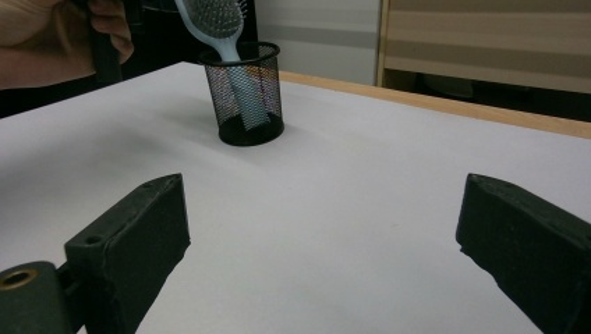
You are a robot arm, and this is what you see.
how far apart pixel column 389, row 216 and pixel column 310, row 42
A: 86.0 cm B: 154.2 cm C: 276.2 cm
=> B
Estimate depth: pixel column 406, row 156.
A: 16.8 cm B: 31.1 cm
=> B
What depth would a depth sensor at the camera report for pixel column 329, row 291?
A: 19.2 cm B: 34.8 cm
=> A
